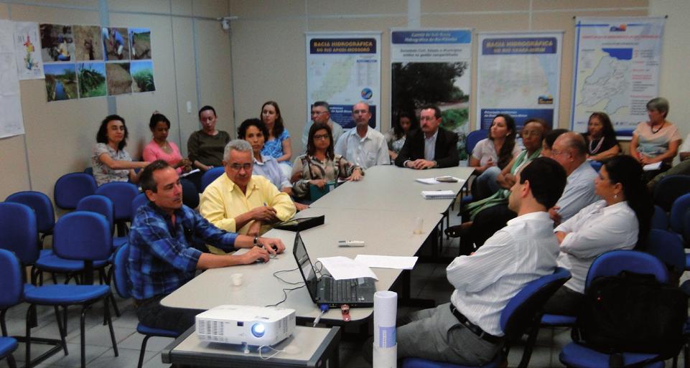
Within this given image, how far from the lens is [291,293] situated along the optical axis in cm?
288

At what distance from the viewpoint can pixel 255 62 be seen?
920cm

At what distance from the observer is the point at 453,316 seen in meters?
2.79

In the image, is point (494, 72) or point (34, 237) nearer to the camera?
point (34, 237)

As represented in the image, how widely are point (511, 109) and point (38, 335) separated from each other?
631 centimetres

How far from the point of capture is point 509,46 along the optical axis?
8.28 metres

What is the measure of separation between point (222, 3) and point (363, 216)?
563 cm

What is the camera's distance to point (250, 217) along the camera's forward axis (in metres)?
4.09

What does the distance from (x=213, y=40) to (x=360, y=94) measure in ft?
7.24

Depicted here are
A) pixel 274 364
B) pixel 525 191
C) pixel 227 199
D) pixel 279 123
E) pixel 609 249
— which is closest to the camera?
pixel 274 364

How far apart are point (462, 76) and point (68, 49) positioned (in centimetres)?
497

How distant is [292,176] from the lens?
5879 millimetres

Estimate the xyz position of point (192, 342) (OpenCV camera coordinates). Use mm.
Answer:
(-578, 602, 2357)

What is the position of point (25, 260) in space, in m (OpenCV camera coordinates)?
(-2.29, 0.55, 4.46)

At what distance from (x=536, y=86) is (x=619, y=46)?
3.63ft

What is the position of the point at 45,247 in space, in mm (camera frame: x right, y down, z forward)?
(-2755, 581, 5715)

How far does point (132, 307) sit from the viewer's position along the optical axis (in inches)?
192

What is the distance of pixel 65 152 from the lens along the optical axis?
234 inches

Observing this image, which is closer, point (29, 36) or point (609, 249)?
point (609, 249)

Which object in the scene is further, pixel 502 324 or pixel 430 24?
pixel 430 24

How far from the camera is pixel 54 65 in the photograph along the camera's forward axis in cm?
579

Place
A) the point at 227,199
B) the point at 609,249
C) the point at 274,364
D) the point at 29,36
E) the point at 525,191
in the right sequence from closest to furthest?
the point at 274,364 → the point at 525,191 → the point at 609,249 → the point at 227,199 → the point at 29,36

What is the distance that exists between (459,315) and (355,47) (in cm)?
650
